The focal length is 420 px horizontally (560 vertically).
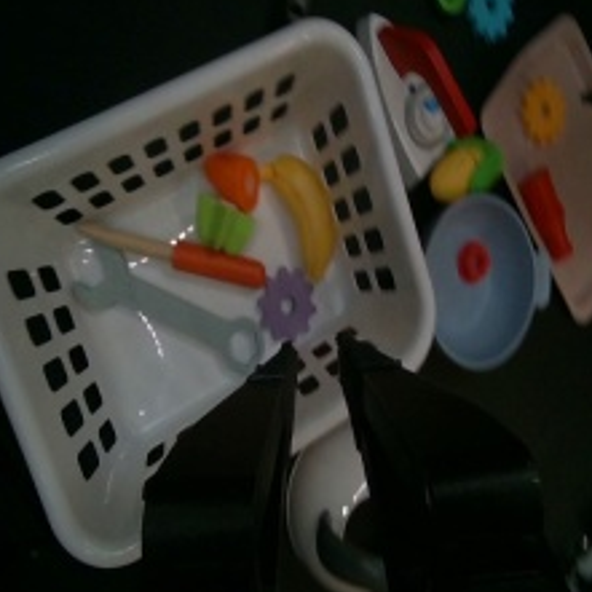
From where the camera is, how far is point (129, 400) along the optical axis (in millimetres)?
362

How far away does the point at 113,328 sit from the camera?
35.4 cm

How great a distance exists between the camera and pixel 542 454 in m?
0.466

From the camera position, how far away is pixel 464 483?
71mm

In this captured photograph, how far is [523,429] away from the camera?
1.506ft

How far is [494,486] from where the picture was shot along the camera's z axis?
0.070 meters

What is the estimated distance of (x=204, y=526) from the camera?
0.231 ft

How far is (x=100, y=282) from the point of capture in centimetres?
34.6

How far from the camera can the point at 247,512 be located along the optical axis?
71 mm
